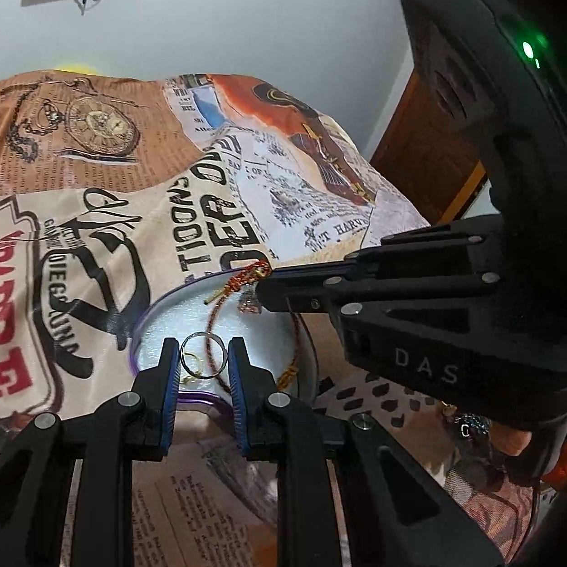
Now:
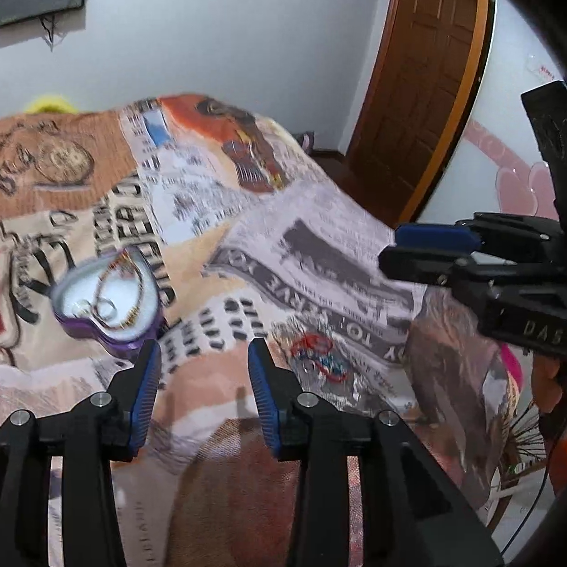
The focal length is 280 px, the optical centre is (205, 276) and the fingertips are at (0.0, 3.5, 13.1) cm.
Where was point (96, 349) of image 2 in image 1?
[204, 425]
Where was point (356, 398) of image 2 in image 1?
[491, 454]
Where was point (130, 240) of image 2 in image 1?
[230, 247]
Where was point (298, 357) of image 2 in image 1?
[457, 423]
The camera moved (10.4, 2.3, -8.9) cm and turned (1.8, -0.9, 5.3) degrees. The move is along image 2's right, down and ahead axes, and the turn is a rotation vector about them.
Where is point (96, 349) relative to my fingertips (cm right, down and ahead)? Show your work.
Same point in image 1: (204, 425)
Lens distortion: too large to triangulate
Depth by eye ≈ 22.5 cm
Right of the camera ≈ -9.5 cm
Down from the camera ≈ 6.3 cm
From the fingertips = (right, down, depth) − fingertips = (-9.5, 6.3, 22.5) − (0.0, 3.5, 13.1) = (-9.5, 2.8, 9.4) cm
Is that point where the fingertips would close? no
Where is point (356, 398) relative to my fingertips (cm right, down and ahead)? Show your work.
Same point in image 1: (491, 454)
Lens distortion: too large to triangulate
Depth by eye ≈ 15.8 cm
Right of the camera ≈ 10.4 cm
Down from the camera ≈ 8.4 cm
From the fingertips = (right, down, depth) − fingertips = (10.4, 8.4, 15.8) − (0.0, 3.5, 13.1) = (10.4, 4.9, 2.7) cm
Is that point where the fingertips would close? no
